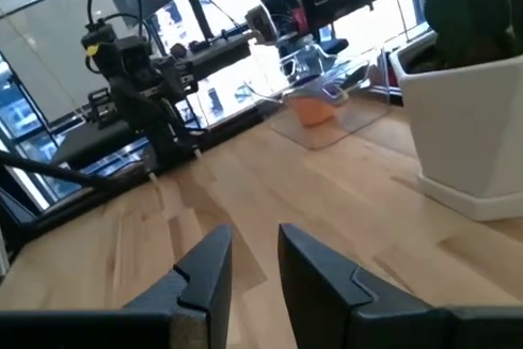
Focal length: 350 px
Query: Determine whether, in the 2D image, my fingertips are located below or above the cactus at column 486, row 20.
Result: below
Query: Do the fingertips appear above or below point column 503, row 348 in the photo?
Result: above
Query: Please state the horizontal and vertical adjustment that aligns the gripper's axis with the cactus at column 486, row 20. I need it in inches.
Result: right: 6.9 in / up: 3.0 in
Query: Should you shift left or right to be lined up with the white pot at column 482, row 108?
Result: right
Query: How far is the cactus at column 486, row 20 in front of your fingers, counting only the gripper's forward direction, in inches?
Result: 6.8 in
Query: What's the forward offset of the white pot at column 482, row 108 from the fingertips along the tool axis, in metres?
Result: 0.142 m
